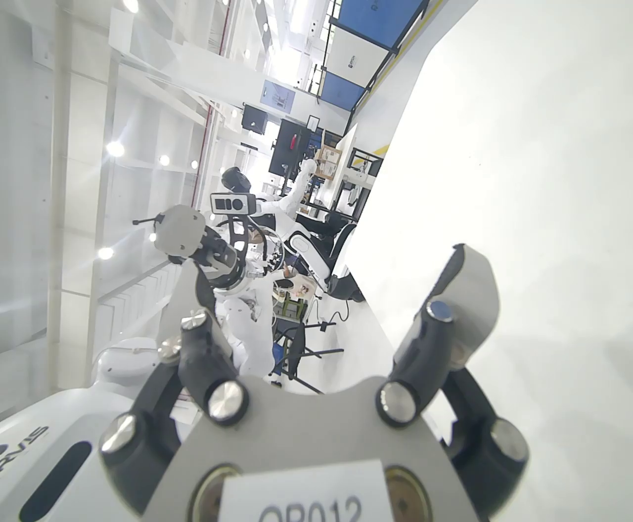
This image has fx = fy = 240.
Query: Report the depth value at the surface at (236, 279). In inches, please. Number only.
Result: 13.7
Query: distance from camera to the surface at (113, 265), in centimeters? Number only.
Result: 464.6
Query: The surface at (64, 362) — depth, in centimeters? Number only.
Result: 397.6
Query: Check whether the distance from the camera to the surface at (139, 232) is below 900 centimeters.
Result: yes
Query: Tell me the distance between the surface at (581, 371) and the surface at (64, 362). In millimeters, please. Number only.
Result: 6527
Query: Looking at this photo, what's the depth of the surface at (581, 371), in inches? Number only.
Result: 5.5
